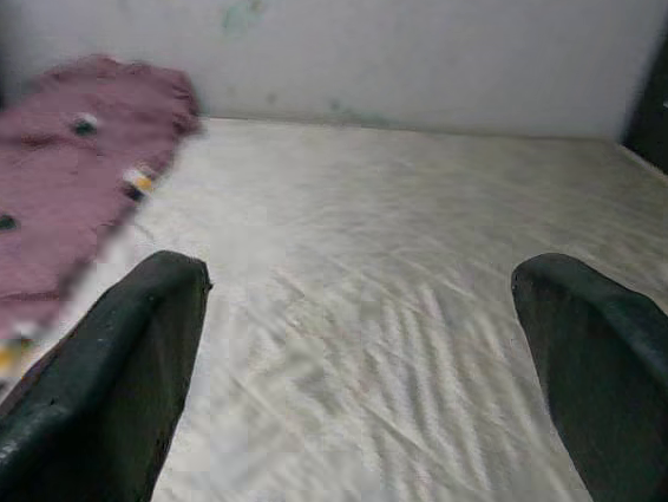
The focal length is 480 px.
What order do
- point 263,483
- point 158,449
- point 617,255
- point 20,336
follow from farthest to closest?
point 617,255 → point 20,336 → point 263,483 → point 158,449

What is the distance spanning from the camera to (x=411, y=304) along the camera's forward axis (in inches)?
28.94

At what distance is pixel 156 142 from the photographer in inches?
43.67

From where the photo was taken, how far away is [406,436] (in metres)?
0.544

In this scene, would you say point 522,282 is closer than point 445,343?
Yes

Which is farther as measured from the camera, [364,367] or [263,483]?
[364,367]

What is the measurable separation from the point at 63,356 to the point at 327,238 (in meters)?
0.813

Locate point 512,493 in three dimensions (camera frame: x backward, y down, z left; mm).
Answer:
(-497, 245, -181)

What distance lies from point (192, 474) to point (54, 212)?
583 mm

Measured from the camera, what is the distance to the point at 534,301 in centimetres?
9.8

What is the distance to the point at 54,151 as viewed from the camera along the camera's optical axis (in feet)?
3.346

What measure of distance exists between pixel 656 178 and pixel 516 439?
968 mm

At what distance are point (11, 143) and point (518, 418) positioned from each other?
1110mm

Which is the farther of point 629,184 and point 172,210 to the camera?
point 629,184

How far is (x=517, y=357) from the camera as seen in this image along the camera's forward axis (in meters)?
0.659

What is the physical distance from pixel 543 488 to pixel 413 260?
1.333 feet

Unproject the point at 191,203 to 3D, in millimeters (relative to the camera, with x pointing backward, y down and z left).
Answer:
(-944, -93, 281)

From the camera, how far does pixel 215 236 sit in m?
0.850

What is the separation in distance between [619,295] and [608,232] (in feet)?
3.344

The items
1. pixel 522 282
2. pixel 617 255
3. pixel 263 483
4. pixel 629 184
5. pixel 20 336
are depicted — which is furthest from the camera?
pixel 629 184

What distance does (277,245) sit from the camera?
0.841 m

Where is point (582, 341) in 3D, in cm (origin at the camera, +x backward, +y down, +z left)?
(-8.1, 1.5, -4.1)

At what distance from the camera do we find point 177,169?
1064mm
